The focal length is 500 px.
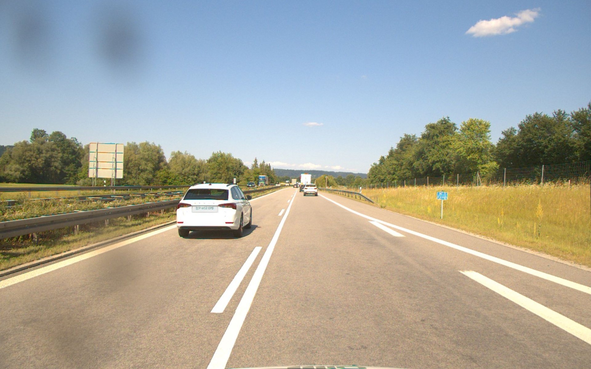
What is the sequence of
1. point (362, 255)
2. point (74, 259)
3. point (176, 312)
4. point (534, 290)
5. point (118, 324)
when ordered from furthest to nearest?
point (362, 255) → point (74, 259) → point (534, 290) → point (176, 312) → point (118, 324)

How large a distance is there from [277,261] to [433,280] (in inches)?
124

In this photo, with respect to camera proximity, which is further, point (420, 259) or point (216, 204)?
point (216, 204)

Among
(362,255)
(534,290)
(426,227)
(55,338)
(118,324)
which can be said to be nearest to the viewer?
(55,338)

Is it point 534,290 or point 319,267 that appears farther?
point 319,267

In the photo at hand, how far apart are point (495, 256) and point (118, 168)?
52788mm

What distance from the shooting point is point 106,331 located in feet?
17.0

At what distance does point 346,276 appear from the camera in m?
8.24

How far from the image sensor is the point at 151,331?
514 cm

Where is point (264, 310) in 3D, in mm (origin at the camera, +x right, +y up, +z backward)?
(-435, -1485, -6003)

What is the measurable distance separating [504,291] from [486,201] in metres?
22.4

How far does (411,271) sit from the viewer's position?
28.9 feet

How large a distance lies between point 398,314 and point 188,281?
347cm

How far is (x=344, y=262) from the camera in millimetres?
9749

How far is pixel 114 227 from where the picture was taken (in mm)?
15074

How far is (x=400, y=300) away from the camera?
6679 mm

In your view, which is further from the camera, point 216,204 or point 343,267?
point 216,204

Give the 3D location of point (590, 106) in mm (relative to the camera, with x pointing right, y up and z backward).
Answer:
(33947, 8381, -58226)

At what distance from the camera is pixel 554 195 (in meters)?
22.6

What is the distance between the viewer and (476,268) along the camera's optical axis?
9170mm

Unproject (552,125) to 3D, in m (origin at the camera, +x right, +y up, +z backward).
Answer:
(31.92, 6.80, -62.94)

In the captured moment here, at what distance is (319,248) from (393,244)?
7.29 ft

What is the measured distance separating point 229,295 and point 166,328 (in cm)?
170
